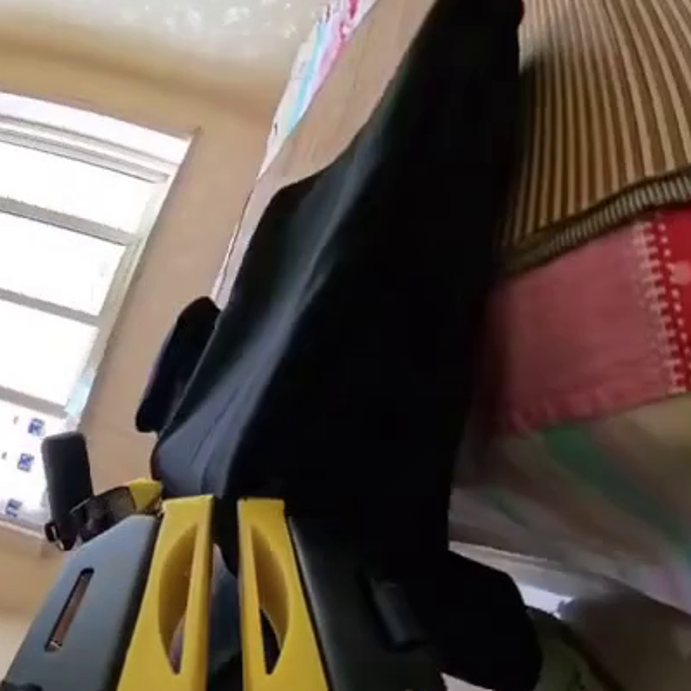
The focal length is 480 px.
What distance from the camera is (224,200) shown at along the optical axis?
2077 millimetres

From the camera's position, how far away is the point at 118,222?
205.2 cm

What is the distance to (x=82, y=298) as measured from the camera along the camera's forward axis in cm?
188.5

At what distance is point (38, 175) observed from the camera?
77.83 inches

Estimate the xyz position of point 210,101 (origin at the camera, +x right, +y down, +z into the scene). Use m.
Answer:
(-0.552, -1.186, 2.182)

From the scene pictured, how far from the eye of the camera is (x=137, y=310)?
181.9 cm

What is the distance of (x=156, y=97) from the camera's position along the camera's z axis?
2.081 metres

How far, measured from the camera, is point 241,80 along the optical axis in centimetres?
206.5

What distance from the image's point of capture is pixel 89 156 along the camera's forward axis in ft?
6.800

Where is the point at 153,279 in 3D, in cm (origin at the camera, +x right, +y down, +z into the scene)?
(-74.5, -29.5, 187.4)

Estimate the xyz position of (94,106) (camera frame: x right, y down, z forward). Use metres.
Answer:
(-1.022, -1.165, 1.956)

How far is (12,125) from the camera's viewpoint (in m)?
1.954
